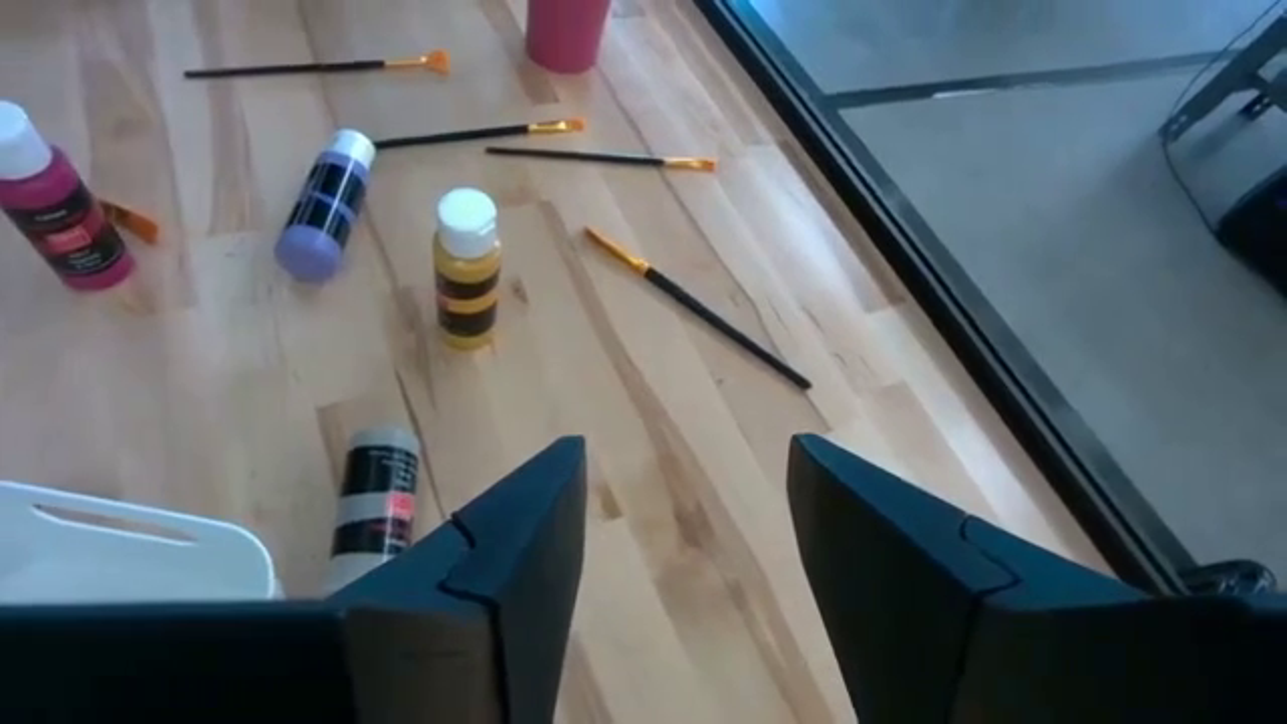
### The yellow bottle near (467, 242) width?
Roughly 3.1 centimeters.

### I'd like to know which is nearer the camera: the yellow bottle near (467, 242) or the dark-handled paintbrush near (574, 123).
Going with the yellow bottle.

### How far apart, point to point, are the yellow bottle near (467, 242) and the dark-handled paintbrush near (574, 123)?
Best guess: 22.8 centimeters.

